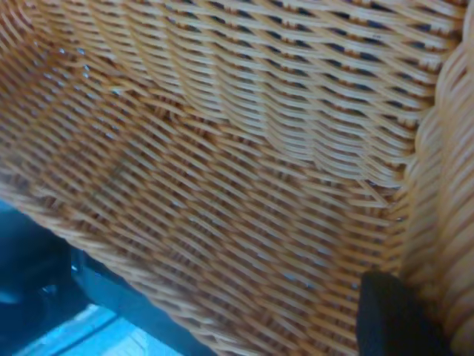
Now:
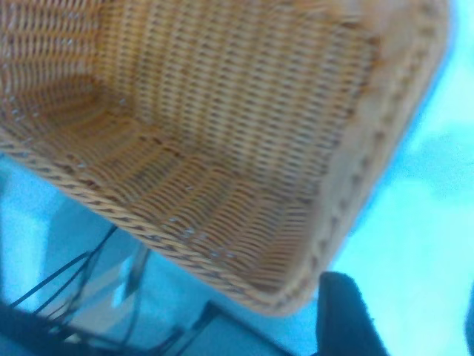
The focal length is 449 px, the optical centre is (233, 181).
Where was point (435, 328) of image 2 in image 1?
out of view
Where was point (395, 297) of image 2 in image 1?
out of view
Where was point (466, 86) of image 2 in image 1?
out of view
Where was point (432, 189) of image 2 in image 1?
out of view
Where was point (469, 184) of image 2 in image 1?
out of view
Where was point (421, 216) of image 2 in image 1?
out of view
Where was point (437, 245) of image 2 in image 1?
out of view
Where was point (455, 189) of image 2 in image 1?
out of view
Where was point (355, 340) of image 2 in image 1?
on the gripper
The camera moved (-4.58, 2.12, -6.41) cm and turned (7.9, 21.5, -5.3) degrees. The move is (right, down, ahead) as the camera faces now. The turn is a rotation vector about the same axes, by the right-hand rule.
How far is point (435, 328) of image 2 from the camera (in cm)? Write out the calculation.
In image 1: out of view, so can't triangulate
Depth ≈ 43.6 cm
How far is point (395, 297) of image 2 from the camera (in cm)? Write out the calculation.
In image 1: out of view, so can't triangulate
Depth ≈ 44.5 cm
